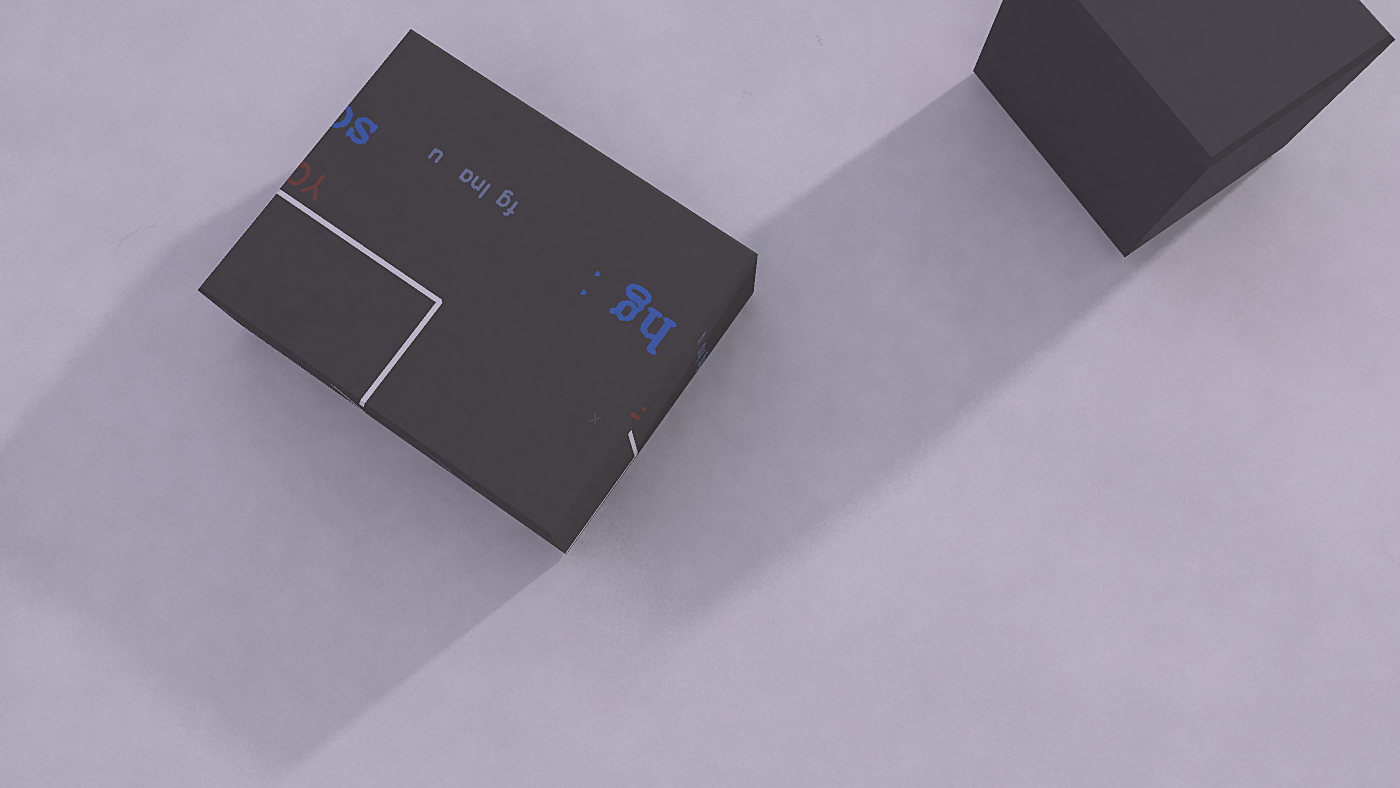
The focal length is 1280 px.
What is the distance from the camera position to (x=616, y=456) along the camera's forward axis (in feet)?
0.829

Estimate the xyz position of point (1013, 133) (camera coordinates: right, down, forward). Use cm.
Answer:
(7.1, -5.9, 29.2)

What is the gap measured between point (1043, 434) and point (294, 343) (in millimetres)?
156

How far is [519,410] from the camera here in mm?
250

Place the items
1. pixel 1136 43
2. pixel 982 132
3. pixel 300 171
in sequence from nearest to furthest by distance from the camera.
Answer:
pixel 1136 43 < pixel 300 171 < pixel 982 132

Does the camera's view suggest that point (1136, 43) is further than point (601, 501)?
No

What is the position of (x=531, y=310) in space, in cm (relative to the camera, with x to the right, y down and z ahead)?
(-3.3, -1.7, 25.5)

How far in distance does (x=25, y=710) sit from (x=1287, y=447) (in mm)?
269

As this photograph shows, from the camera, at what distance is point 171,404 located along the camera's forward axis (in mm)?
278

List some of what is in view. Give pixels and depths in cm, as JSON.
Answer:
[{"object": "box", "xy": [486, 287], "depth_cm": 25.6}]

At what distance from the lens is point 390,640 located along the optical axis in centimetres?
26.6

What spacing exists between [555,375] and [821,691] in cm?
8.5

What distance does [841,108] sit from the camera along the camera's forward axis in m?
0.294

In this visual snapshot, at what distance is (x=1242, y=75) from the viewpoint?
239 millimetres

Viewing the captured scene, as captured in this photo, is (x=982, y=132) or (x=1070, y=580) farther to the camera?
(x=982, y=132)

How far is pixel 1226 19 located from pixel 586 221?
128 millimetres

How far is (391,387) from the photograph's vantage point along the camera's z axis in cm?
25.1

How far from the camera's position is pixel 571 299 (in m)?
0.255
